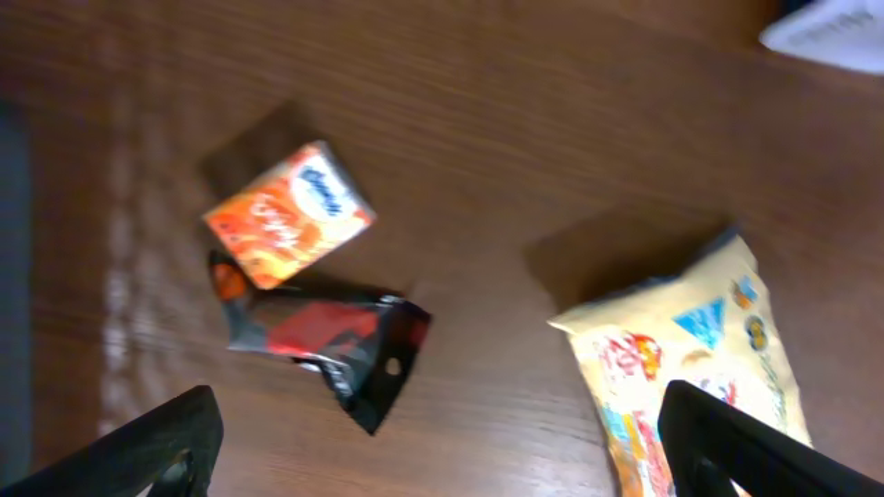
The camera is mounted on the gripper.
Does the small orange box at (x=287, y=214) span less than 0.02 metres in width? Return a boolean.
false
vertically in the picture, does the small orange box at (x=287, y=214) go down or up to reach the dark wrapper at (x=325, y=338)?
down
